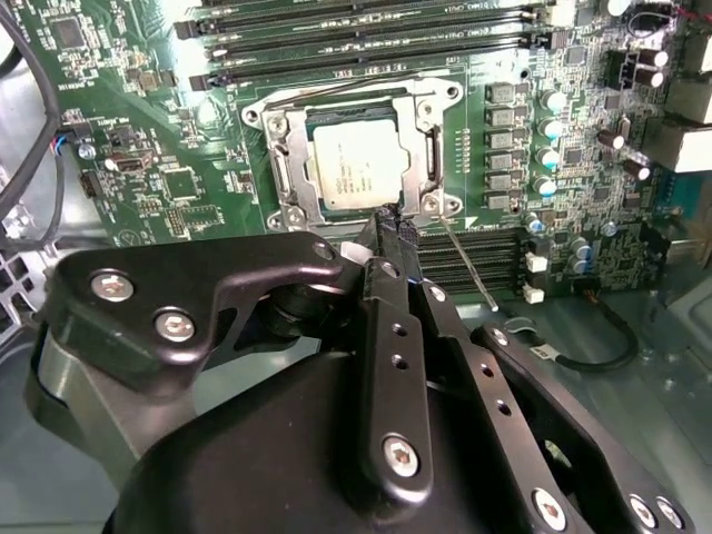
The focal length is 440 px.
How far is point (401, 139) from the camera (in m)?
0.205
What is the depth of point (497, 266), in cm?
24.3
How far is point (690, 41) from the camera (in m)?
0.183
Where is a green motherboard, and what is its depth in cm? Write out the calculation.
Position in the image: (220, 117)
Endpoints: (72, 147), (639, 147)
Size in pixels = 639 - 72 = 567 px
True size ≈ 27.9 cm
Depth = focal length × true size / size in pixels = 440 × 27.9 / 567 = 21.7 cm
